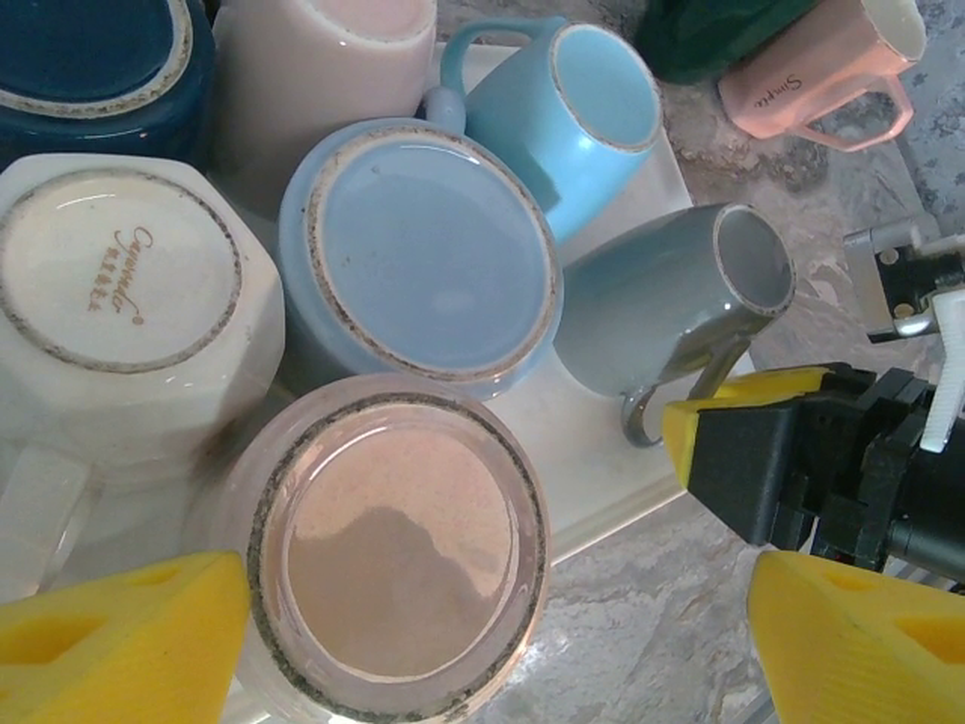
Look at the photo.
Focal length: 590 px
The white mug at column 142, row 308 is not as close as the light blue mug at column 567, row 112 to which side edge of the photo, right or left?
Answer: right
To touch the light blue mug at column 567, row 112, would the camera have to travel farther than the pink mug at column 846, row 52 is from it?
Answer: no
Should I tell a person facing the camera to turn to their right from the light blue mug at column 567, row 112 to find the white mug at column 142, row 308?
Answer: yes
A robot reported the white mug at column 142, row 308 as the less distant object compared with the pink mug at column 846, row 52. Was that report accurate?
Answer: yes
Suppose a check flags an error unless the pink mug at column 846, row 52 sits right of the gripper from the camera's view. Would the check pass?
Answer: yes
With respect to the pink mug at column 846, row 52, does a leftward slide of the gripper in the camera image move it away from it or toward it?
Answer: away from it
